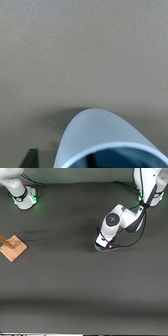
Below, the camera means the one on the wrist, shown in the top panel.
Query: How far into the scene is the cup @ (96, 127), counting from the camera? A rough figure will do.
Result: 14 cm
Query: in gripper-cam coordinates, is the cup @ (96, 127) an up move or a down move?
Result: up
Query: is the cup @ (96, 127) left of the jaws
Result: no
